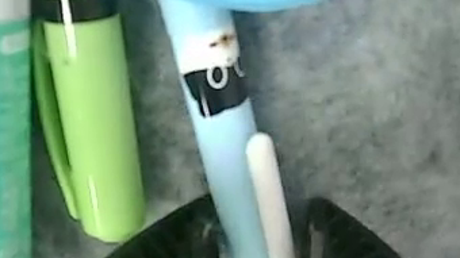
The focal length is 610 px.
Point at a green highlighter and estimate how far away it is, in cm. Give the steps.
Location: (80, 61)
Endpoints: (37, 95), (128, 84)
Apparent span = √((128 - 37)² + (95 - 84)²) = 92 px
Real span ≈ 1.6 cm
Distance = focal length × real span / apparent span = 610 × 1.6 / 92 = 10.6 cm
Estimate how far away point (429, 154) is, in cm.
12.0
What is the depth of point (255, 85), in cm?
11.3
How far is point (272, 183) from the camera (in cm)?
11.3
